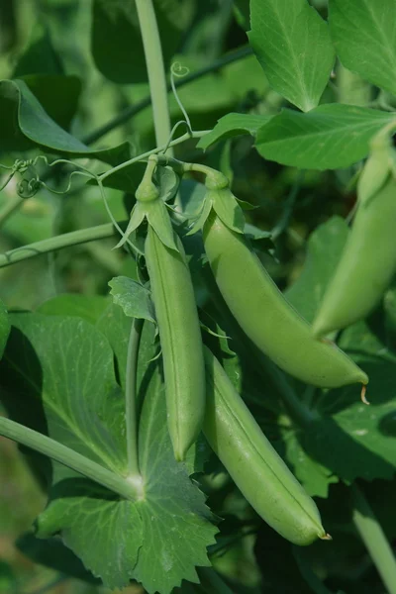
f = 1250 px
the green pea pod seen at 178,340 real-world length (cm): 6.3
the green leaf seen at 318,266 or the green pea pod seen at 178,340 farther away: green leaf
